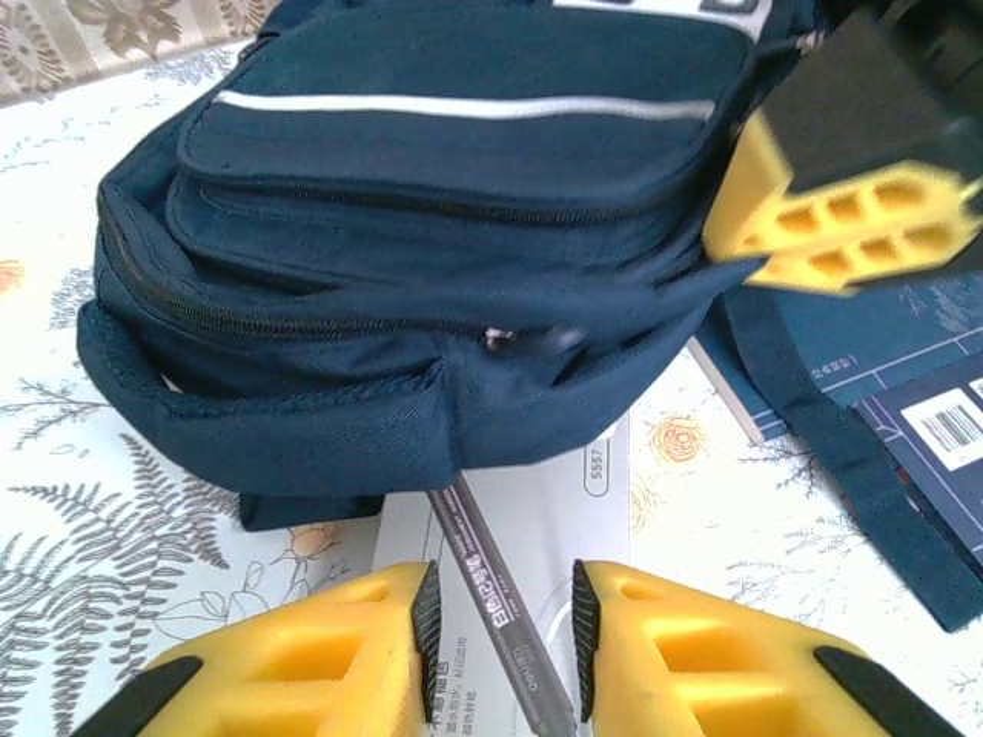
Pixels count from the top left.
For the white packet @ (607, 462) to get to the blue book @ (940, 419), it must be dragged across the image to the right.
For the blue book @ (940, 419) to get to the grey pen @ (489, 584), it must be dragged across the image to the left.
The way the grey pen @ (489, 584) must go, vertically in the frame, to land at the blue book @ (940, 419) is up.
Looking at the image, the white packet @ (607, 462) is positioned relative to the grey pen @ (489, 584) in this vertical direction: up.
